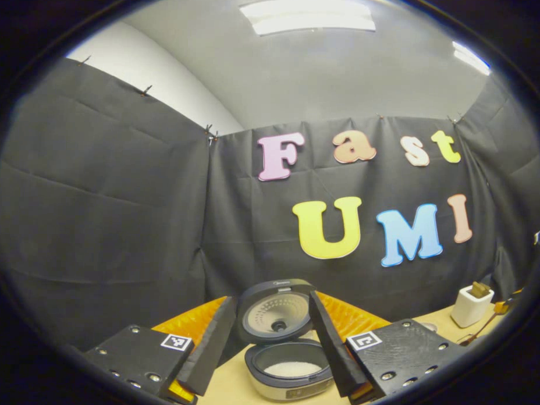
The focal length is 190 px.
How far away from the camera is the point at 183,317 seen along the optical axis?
0.101 m

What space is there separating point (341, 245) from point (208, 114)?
238.8cm

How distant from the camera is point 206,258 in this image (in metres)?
1.023

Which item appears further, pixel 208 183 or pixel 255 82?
pixel 255 82

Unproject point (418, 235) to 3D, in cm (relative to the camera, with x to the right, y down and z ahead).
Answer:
(79.1, 19.9, 74.3)

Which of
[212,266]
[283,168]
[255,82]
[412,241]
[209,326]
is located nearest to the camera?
[209,326]

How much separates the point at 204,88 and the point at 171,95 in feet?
2.884

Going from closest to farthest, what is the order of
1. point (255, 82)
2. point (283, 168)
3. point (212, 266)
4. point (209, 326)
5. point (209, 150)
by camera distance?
point (209, 326), point (212, 266), point (283, 168), point (209, 150), point (255, 82)

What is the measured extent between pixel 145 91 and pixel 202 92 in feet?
5.154

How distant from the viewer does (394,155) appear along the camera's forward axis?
91.3 cm

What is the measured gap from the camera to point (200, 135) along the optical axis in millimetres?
1338

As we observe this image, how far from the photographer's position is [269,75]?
199.1 centimetres

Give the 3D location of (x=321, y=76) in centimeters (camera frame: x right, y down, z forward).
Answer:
(69.8, -195.2, 191.2)

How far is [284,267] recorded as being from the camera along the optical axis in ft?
2.959

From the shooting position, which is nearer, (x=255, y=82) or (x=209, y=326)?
(x=209, y=326)

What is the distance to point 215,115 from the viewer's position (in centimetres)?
233.9

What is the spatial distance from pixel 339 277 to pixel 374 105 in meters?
2.795

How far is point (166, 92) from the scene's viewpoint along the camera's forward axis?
1450 millimetres

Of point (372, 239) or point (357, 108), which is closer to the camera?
point (372, 239)

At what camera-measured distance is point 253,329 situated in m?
0.442

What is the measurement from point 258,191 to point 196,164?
0.512 m

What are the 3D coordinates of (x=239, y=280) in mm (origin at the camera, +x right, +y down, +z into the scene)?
(-169, 491, 935)

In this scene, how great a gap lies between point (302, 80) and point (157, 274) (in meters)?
2.856
